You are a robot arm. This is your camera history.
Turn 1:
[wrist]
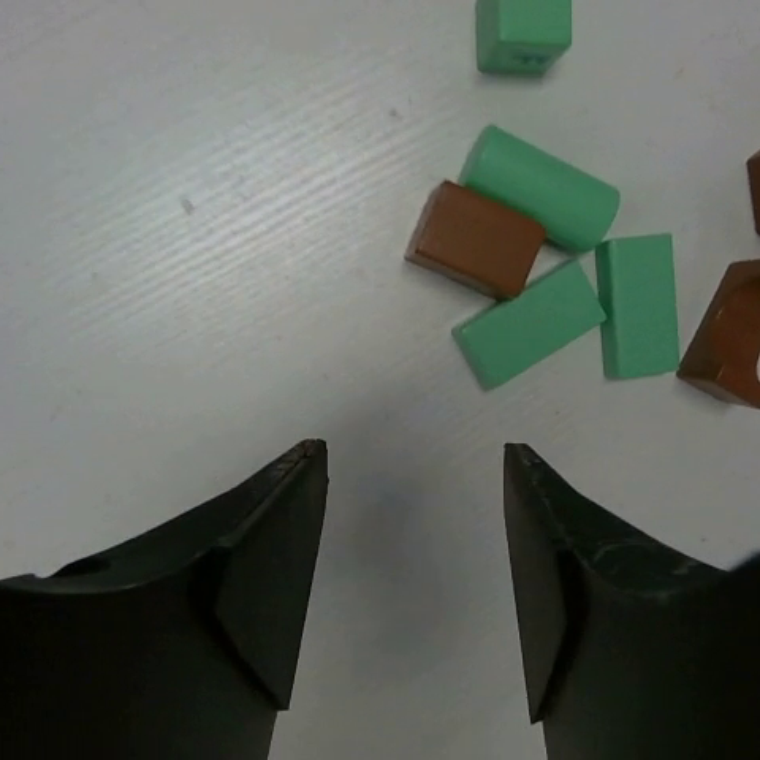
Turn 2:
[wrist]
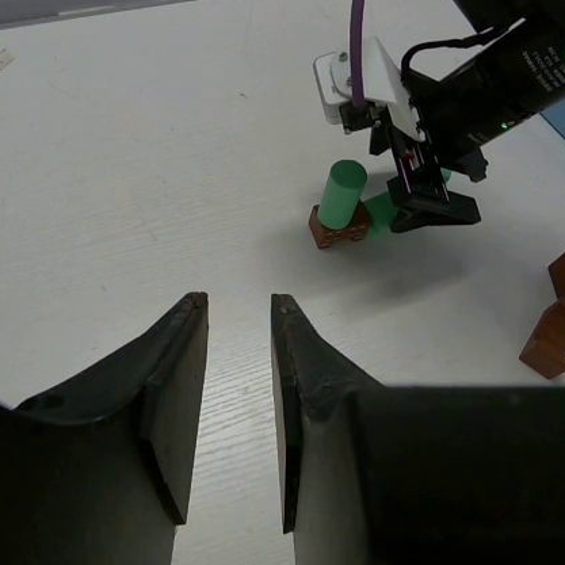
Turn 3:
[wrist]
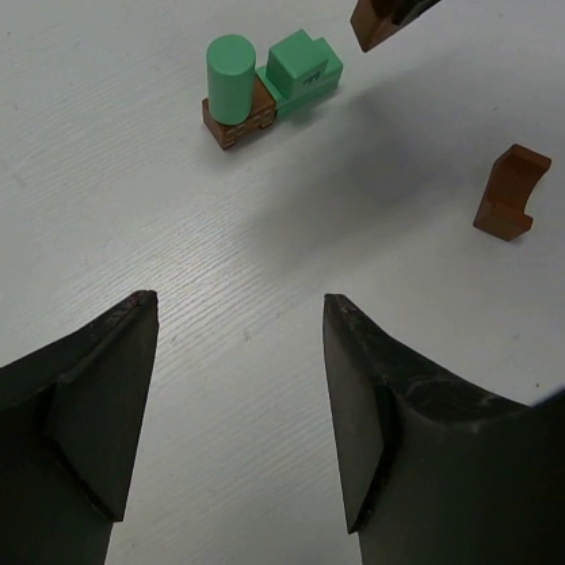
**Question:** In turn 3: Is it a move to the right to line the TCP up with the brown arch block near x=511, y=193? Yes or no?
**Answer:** yes

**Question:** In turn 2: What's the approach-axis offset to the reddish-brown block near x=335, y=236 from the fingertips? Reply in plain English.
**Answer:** 21.9 cm in the pointing direction.

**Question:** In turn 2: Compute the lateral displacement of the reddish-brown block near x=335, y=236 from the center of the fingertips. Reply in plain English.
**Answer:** For the reddish-brown block near x=335, y=236: 7.2 cm right.

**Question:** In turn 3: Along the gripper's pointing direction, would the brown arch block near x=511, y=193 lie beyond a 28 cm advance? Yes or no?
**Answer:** no

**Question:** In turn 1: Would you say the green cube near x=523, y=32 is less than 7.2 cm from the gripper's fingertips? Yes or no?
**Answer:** no

